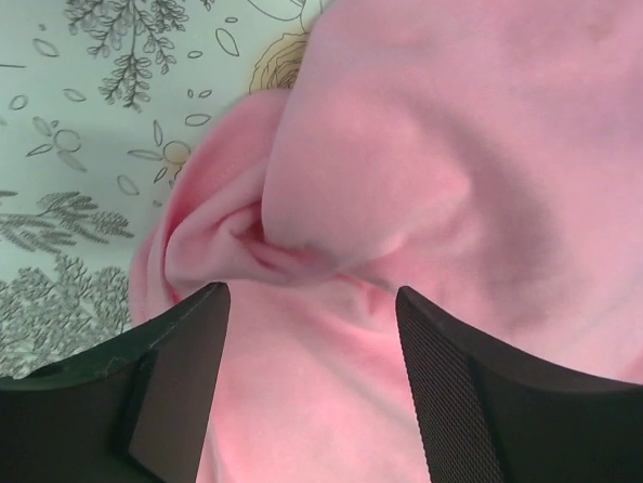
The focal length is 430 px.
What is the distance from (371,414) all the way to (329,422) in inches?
0.89

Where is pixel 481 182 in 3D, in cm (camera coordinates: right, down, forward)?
(6.1, -2.3, 16.4)

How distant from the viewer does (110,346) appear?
88 mm

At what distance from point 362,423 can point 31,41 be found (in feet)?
0.711

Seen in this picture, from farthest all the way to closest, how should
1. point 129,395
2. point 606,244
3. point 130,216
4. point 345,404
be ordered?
1. point 345,404
2. point 606,244
3. point 130,216
4. point 129,395

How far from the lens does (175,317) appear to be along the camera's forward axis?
0.106 metres

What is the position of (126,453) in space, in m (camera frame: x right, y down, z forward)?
(-0.033, 0.036, 0.071)

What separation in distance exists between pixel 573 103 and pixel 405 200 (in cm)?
7.3

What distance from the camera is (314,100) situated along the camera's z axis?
0.464 ft

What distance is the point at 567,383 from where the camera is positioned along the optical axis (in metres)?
0.065

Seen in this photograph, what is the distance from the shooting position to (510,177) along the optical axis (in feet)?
0.533

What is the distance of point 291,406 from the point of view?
21.3 centimetres

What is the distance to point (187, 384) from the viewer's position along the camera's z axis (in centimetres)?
10.5

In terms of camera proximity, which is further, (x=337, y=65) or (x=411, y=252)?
(x=411, y=252)

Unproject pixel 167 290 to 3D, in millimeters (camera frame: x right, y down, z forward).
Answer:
(-61, 20, 167)

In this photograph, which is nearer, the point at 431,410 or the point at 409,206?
the point at 431,410

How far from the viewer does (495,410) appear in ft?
0.225

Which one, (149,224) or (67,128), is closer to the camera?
(67,128)

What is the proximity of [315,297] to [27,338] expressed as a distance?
12.4cm

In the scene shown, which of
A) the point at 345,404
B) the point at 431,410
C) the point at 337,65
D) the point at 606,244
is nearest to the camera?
the point at 431,410

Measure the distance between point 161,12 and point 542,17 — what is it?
0.417ft

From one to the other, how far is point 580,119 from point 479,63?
51mm

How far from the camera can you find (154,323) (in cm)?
10.3
